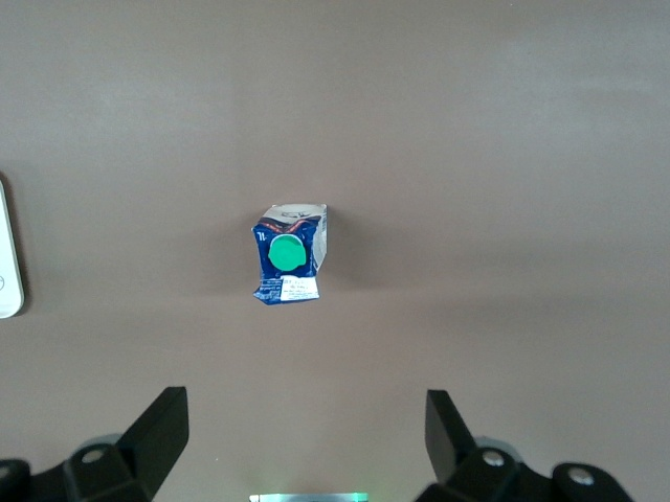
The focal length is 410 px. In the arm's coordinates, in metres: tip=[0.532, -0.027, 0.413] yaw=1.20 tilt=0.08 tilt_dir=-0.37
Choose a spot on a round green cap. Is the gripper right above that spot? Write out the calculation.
Round green cap: pixel (287, 250)
Where the gripper would land: (325, 248)
Error right in the image ≈ -0.033 m
Error up in the image ≈ 0.021 m
Image right, in the arm's axes = (cos(yaw), sin(yaw)) = (cos(1.20), sin(1.20)) = (0.362, 0.932)
Image up, in the arm's axes = (-sin(yaw), cos(yaw)) = (-0.932, 0.362)
Move = error right × image right + error up × image up = -0.033 × (0.362, 0.932) + 0.021 × (-0.932, 0.362) = (-0.032, -0.023) m
Goal = tip + move = (0.532, -0.027) + (-0.032, -0.023) = (0.500, -0.050) m
Length of the move = √((-0.032)² + (-0.023)²) = 0.039 m
Lined up (within 0.02 m)? 0.039 ≥ 0.02, so no
